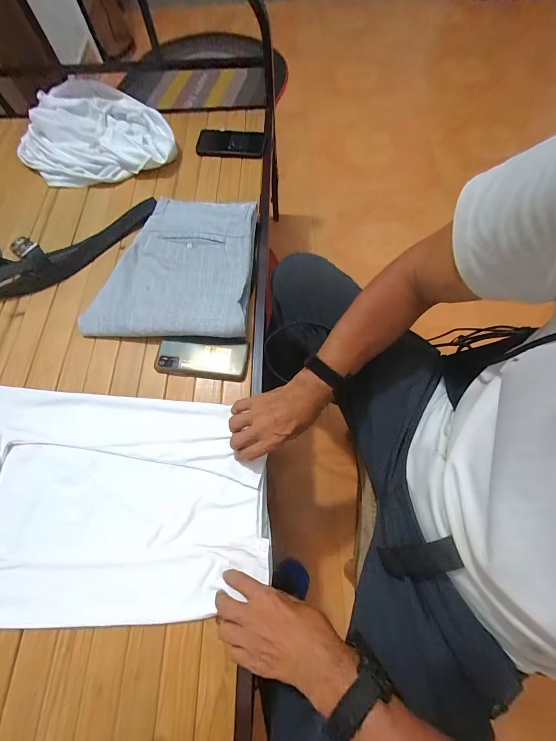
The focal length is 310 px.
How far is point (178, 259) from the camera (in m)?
0.587
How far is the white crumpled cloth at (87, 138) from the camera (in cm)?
75.2
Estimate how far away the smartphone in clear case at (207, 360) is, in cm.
56.1
